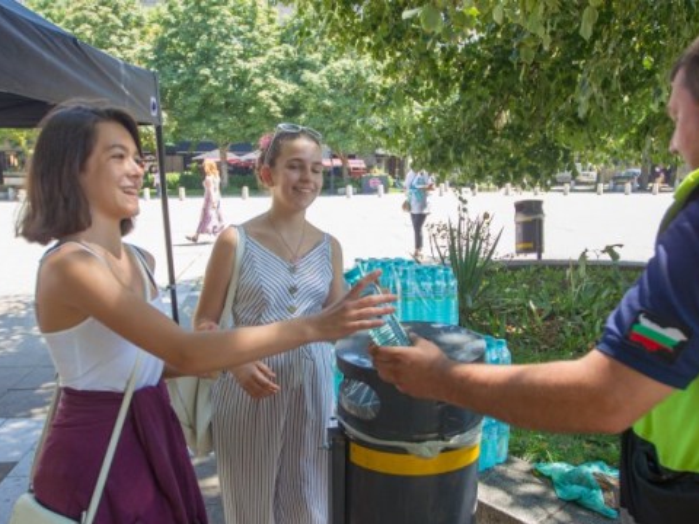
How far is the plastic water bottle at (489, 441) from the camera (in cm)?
305.9
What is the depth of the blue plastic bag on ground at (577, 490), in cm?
292.1
